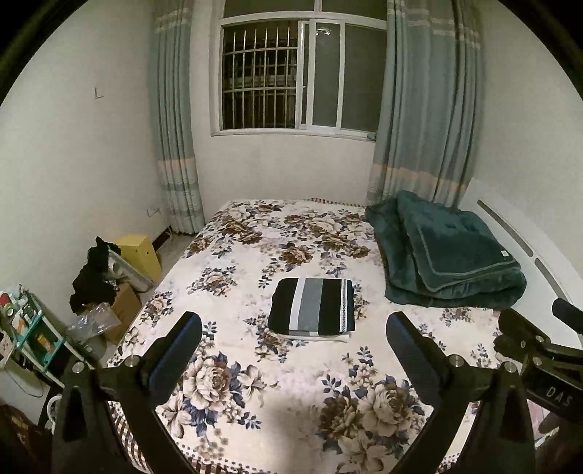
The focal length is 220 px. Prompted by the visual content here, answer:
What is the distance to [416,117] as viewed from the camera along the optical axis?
1260mm

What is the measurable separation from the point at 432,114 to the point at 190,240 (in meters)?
2.405

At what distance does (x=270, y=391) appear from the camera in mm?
574

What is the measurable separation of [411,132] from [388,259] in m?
1.079

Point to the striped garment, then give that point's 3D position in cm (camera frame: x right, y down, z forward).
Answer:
[312, 307], at (6.2, 20.9, 73.6)

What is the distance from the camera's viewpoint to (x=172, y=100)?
1.306 metres

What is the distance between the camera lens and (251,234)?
125.5cm

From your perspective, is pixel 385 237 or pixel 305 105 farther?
pixel 305 105

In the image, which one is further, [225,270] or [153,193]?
[153,193]

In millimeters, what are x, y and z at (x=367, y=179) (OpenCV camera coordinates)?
(588, -532, 1656)

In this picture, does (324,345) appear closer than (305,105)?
Yes

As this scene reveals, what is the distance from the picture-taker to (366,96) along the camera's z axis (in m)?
1.368

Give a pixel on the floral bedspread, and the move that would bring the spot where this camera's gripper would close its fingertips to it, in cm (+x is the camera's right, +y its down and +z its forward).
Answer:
(255, 394), offset (-11.6, 41.7, 43.2)

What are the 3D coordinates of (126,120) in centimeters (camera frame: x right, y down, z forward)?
(-130.7, -97.9, 116.2)

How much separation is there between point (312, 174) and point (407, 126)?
0.856 metres

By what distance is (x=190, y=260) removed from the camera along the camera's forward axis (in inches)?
42.55

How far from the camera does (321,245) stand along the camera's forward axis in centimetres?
118.5

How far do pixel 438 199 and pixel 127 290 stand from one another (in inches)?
96.83

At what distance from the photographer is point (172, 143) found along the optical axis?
152.6 cm
